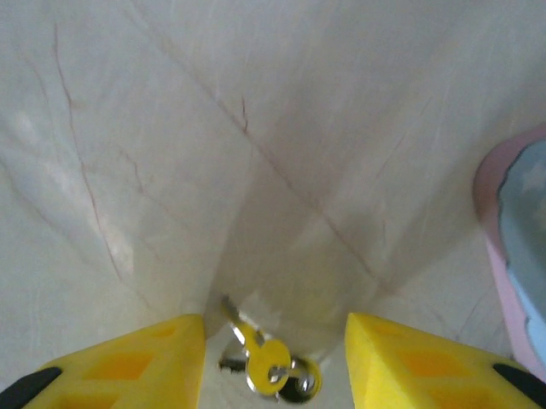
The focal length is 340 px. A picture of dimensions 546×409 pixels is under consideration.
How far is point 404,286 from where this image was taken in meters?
0.09

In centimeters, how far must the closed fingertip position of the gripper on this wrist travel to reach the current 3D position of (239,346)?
1.2

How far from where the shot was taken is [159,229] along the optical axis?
85 millimetres

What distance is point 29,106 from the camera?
0.07 metres

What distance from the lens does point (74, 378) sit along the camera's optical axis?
0.06 metres

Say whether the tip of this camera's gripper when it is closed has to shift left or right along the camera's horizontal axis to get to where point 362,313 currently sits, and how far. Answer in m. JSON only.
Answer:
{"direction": "right", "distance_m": 0.023}

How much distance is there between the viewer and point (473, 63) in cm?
7.7

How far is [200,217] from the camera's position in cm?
8.5

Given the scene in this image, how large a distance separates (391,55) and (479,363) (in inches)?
2.63

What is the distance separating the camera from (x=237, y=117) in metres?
0.08

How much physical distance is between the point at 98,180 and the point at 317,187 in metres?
0.05

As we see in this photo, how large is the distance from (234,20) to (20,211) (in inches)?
2.71

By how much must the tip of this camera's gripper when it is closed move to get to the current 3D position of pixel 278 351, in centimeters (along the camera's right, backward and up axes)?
(0.1, 0.0, -0.6)

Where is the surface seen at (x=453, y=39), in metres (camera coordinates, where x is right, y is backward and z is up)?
(0.042, -0.076, 0.038)

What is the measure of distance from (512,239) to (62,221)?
0.11 metres

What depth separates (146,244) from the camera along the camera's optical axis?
86 millimetres

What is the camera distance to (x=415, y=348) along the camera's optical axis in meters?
0.07

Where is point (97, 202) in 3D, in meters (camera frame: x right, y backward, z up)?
(-0.042, -0.082, 0.001)

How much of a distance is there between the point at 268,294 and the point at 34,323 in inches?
2.54

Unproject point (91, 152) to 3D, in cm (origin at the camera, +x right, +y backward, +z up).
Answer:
(-4.2, -7.9, 1.2)
